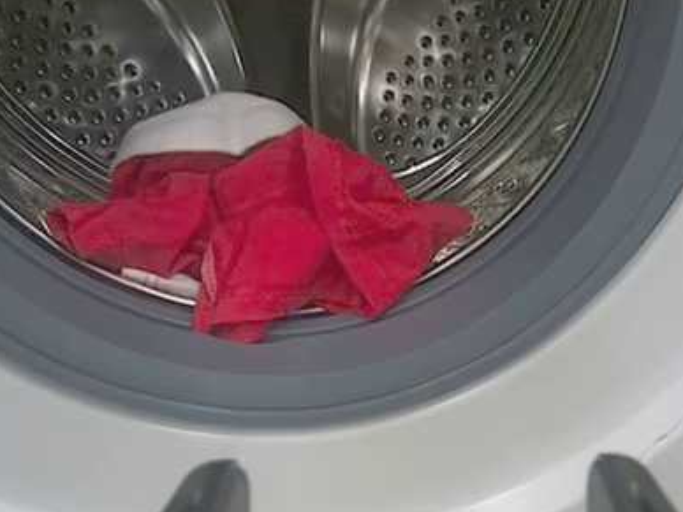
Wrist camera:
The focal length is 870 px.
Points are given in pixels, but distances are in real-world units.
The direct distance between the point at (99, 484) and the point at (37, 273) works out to 9.3 cm.
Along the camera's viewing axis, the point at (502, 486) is 38.7 cm out.
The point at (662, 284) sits 34.5 cm from the camera.
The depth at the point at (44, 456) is 35.9 cm.
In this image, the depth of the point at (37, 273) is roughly 35.9 cm.
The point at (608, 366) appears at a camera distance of 36.2 cm.
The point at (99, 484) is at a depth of 36.8 cm.
